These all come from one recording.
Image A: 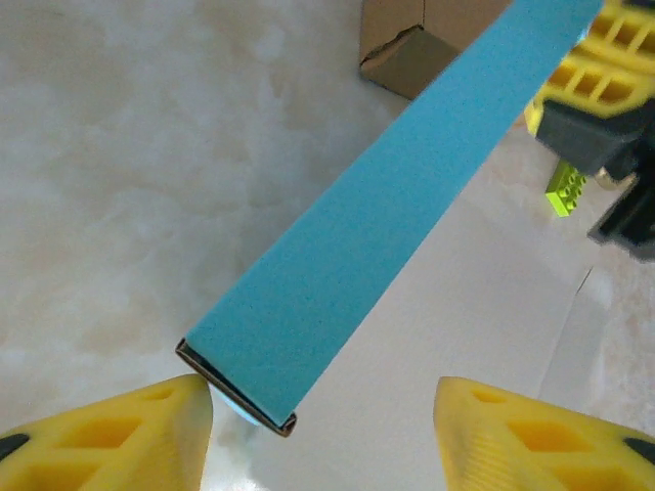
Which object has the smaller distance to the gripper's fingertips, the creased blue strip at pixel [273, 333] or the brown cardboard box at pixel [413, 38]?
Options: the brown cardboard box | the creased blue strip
the creased blue strip
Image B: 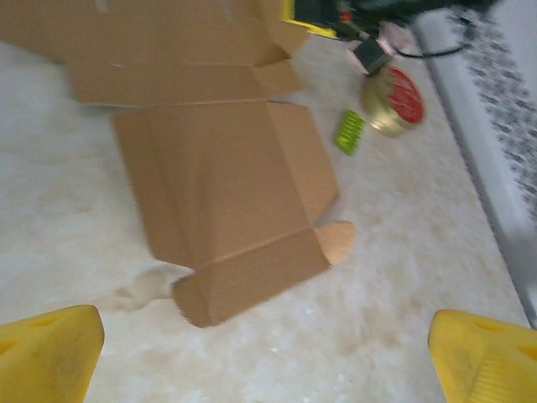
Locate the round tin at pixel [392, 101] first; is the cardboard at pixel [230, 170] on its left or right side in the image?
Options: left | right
left
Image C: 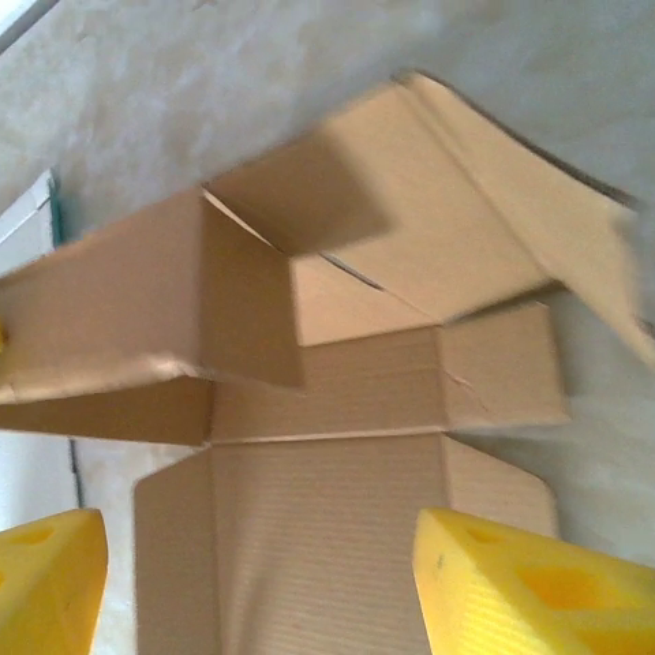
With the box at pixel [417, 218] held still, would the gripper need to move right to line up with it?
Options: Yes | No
Yes
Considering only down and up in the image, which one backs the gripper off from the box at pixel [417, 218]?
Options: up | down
down
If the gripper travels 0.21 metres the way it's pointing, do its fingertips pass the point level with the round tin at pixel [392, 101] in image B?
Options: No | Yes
No
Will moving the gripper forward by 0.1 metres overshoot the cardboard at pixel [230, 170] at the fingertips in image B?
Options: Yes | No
No
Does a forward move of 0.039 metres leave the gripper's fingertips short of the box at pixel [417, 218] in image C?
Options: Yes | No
Yes
